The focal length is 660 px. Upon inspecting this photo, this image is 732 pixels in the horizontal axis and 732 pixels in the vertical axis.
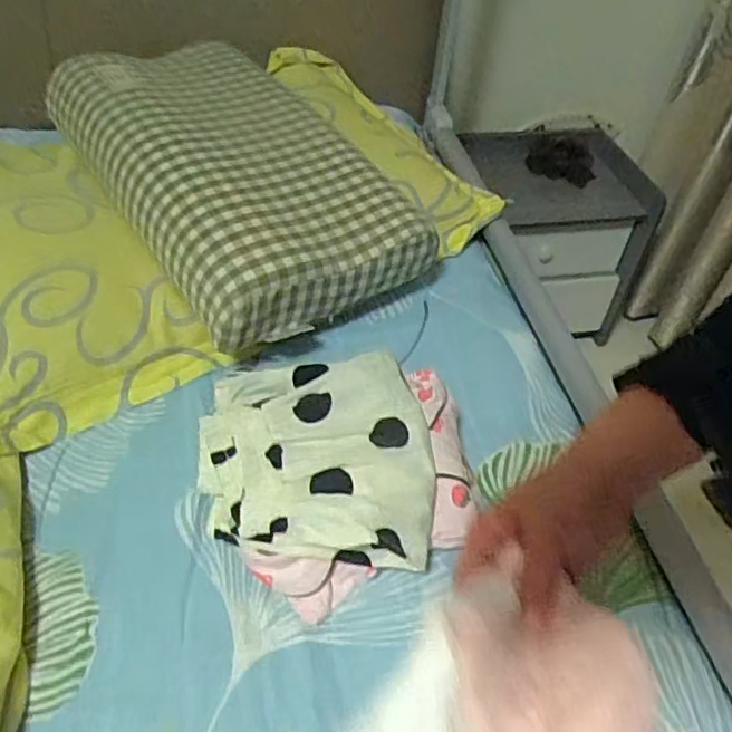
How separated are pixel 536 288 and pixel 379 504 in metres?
0.478

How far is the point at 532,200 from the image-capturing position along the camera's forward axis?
126.9 cm

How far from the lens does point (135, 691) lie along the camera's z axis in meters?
0.513

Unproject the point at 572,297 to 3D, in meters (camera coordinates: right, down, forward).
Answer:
(0.433, -0.144, 1.372)

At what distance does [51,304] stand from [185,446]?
0.206 metres

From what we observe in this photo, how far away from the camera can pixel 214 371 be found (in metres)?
0.731

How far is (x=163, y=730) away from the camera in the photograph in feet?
1.626

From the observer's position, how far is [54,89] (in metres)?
0.871

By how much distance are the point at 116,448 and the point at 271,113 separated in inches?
18.22

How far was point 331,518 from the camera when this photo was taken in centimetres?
52.5

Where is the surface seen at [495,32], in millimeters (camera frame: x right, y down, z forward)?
(221, -567, 1117)

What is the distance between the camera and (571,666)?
0.334 meters

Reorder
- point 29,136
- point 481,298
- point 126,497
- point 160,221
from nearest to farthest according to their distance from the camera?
point 126,497 → point 160,221 → point 481,298 → point 29,136

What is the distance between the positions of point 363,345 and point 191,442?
8.86 inches

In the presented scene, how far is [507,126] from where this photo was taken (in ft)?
4.383

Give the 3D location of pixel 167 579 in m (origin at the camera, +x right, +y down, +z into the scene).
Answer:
(-0.171, 0.185, 0.567)

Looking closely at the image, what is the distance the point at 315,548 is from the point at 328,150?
0.485 m

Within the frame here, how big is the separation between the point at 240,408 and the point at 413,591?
221 mm

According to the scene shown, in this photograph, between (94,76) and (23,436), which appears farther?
(94,76)

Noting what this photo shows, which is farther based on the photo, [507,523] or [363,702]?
[363,702]

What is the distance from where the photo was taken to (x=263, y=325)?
0.679m

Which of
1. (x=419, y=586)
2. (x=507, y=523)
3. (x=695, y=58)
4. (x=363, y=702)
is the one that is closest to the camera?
(x=507, y=523)
